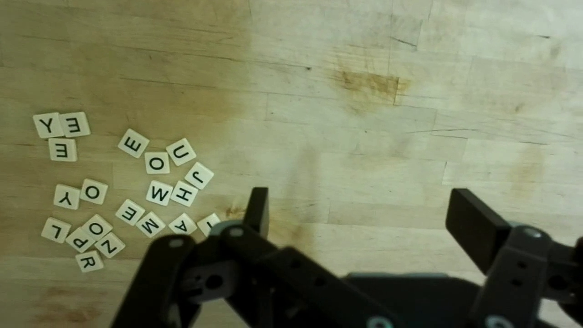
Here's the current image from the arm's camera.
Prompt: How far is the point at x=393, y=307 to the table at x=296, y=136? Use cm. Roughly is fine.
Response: About 22 cm

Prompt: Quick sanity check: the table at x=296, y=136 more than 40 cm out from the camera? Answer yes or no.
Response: No

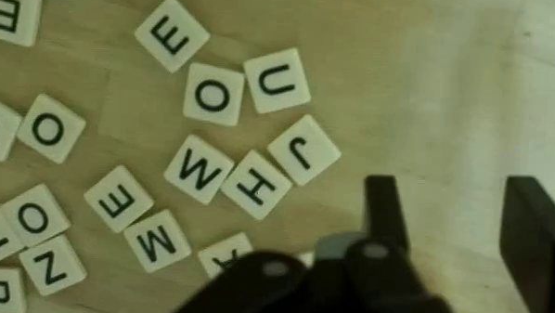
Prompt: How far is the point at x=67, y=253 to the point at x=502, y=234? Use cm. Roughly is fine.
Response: About 16 cm

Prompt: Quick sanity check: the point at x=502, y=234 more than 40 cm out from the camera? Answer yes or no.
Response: No

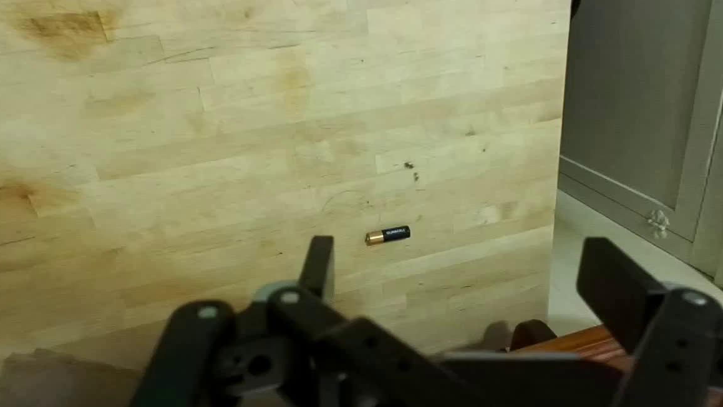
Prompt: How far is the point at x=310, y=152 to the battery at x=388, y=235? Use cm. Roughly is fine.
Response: About 13 cm

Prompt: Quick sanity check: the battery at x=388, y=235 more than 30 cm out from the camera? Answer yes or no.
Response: Yes

